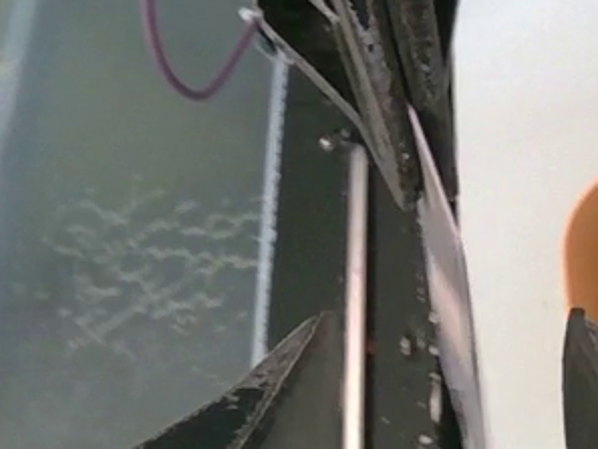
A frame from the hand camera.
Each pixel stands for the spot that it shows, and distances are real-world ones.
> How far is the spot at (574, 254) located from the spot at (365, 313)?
14.9 centimetres
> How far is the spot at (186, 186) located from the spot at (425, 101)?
48.8 centimetres
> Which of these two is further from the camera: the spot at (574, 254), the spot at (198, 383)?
the spot at (198, 383)
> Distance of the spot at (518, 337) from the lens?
42.0 centimetres
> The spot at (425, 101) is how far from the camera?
16.5 centimetres
